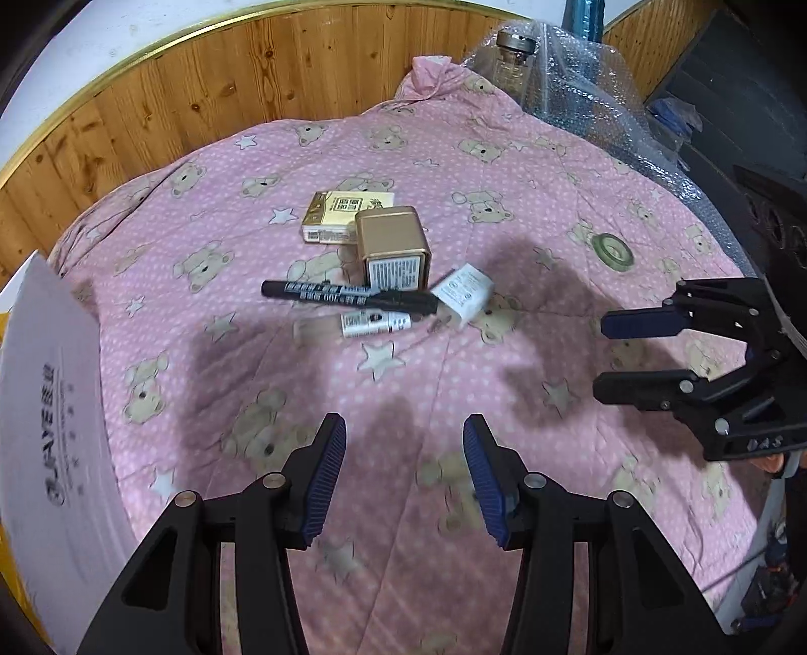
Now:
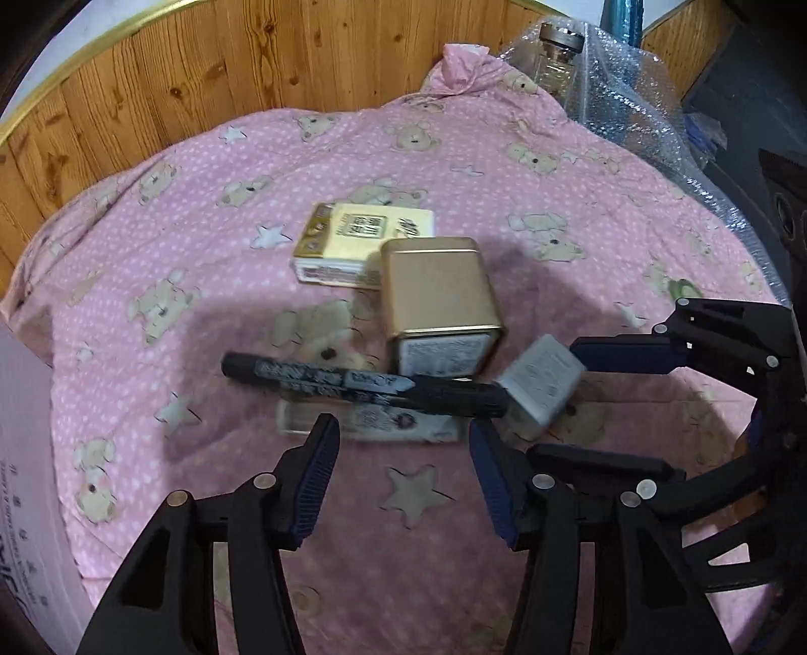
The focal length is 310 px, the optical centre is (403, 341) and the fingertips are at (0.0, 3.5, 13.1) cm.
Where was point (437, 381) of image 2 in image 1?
[394, 292]
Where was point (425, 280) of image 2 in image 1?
[382, 230]
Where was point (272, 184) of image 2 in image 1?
[280, 179]
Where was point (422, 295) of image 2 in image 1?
[379, 238]
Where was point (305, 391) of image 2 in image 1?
[315, 298]
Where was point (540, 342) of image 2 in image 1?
[462, 269]
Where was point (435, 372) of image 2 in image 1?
[392, 285]
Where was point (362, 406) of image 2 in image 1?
[349, 311]
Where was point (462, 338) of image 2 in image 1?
[405, 260]
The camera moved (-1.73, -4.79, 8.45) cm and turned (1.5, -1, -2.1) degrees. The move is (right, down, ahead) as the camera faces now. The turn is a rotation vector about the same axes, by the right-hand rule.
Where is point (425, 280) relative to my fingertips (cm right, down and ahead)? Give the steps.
Match in image 1: (382, 230)
Lens distortion: too large to triangulate
Depth ≈ 12.3 cm
Right of the camera = (x - centre x) × depth / focal length = (425 - 403) × 12.3 / 310 = 0.9 cm
Down from the camera = (y - centre y) × depth / focal length = (280 - 341) × 12.3 / 310 = -2.4 cm
Offset = (right, down, depth) - fingertips = (0.9, -2.4, 12.3) - (0.0, 3.5, 13.1) = (0.9, -5.9, -0.8) cm
Would closing now pinch that exact spot? no
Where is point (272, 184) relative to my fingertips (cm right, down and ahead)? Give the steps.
Match in image 1: (280, 179)
Lens distortion: too large to triangulate
Depth ≈ 22.0 cm
Right of the camera ≈ -11.0 cm
Down from the camera ≈ -13.3 cm
Offset = (right, down, depth) - fingertips = (-11.0, -13.3, 22.0) - (0.0, 3.5, 13.1) = (-11.0, -16.8, 8.9) cm
Would closing now pinch that exact spot? no
